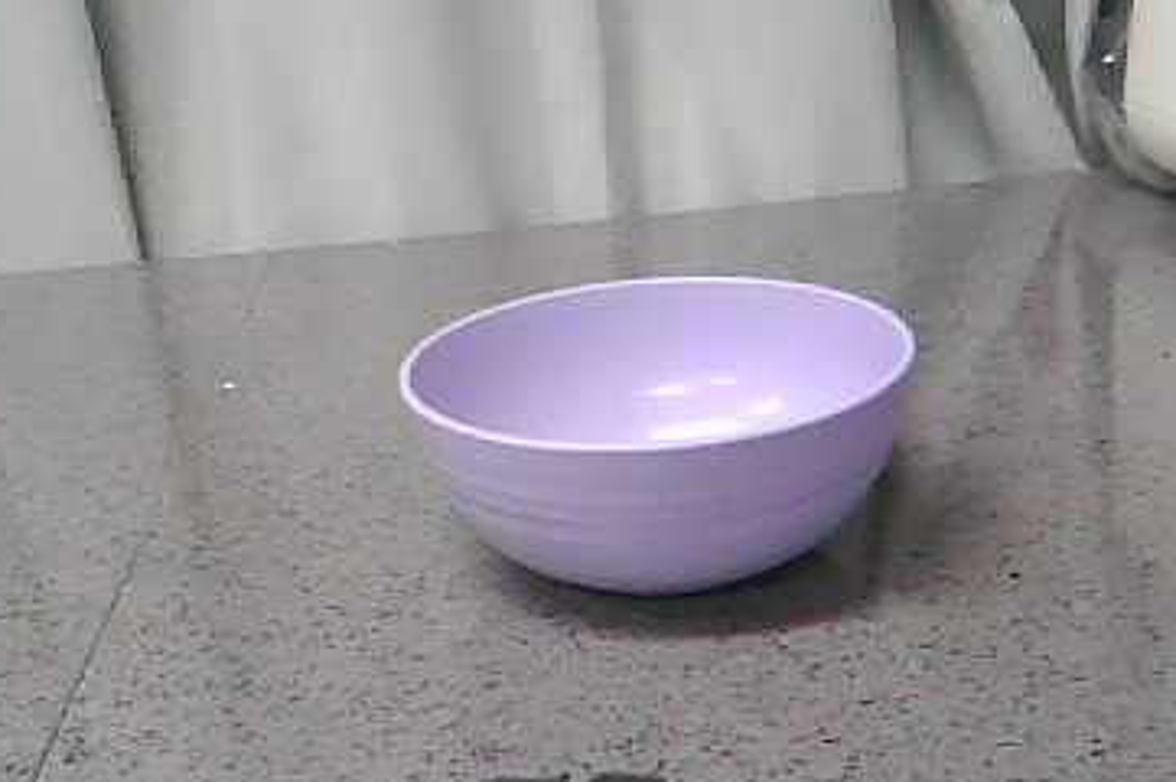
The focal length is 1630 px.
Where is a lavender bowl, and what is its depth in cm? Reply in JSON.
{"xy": [685, 480], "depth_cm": 36.6}
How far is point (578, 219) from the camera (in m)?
0.807
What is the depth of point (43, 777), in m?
0.366
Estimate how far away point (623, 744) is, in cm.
35.6
